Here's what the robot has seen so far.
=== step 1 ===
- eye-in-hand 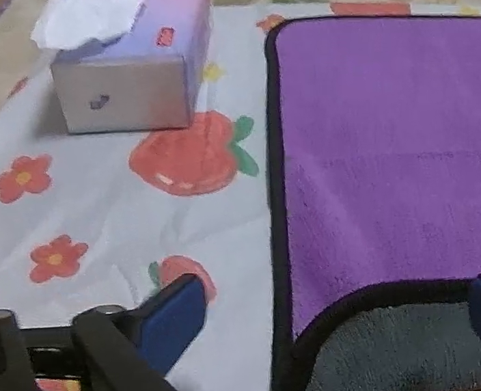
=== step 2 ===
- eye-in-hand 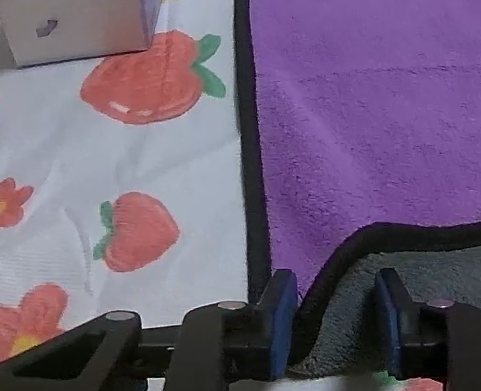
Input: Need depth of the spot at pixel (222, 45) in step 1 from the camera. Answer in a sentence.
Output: Relative to the camera, the spot at pixel (222, 45) in step 1 sits at a depth of 405 millimetres.
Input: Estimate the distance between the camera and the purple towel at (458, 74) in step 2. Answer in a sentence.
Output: The depth of the purple towel at (458, 74) in step 2 is 244 millimetres.
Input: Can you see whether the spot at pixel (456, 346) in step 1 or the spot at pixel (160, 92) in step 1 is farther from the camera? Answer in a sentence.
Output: Depth comparison of the spot at pixel (456, 346) in step 1 and the spot at pixel (160, 92) in step 1: the farther is the spot at pixel (160, 92) in step 1.
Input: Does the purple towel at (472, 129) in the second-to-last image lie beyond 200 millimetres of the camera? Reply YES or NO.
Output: YES
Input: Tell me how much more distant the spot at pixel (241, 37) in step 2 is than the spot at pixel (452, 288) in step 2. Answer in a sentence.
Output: Subtracting the depth of the spot at pixel (452, 288) in step 2 from that of the spot at pixel (241, 37) in step 2 gives 120 millimetres.
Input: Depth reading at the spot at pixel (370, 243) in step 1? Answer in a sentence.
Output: The spot at pixel (370, 243) in step 1 has a depth from the camera of 245 millimetres.
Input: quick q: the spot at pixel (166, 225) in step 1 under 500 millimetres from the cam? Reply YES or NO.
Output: YES
